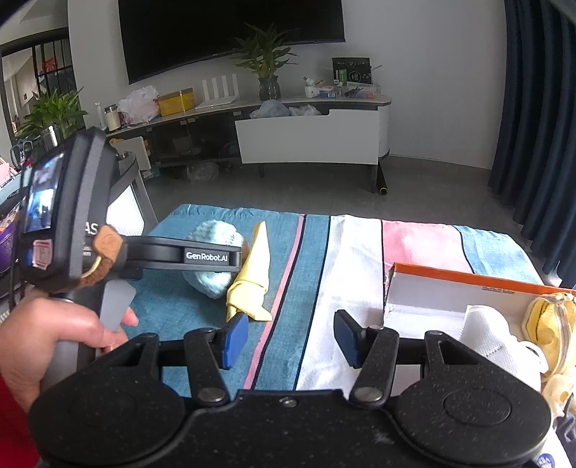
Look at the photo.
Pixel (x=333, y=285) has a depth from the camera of 10.7 in.
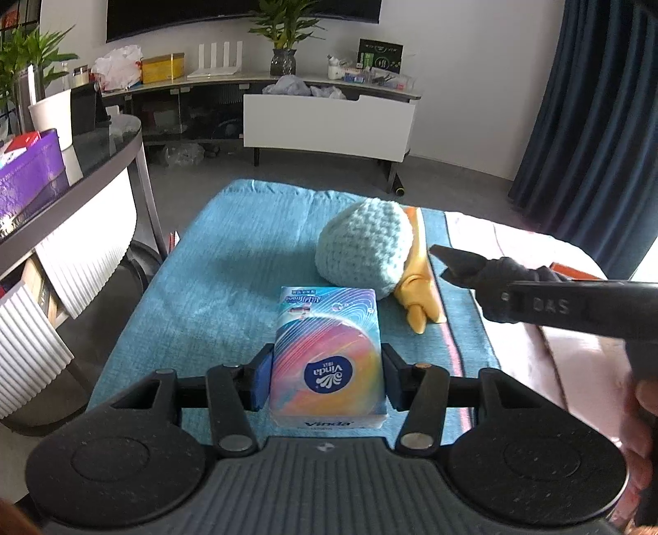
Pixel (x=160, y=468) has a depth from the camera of 1.8 in.
